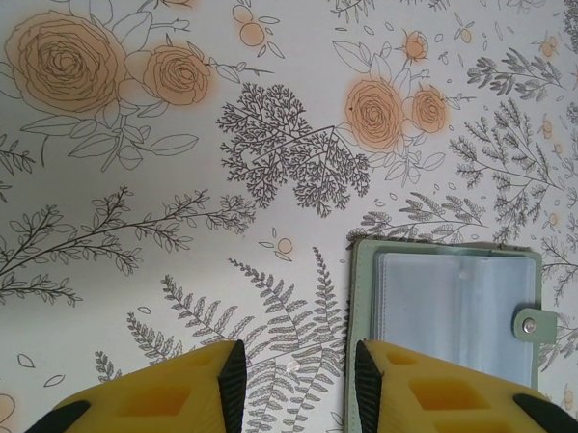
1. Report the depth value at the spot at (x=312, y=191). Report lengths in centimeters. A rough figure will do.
roughly 19 cm
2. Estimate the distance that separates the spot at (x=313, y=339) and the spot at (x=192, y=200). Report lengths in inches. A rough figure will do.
roughly 4 in
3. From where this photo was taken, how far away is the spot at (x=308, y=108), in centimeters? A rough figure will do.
roughly 19 cm
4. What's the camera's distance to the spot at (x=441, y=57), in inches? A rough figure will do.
roughly 9 in
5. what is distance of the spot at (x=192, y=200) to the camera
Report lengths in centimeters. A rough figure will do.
roughly 16 cm
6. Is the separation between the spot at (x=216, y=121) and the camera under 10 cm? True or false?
false
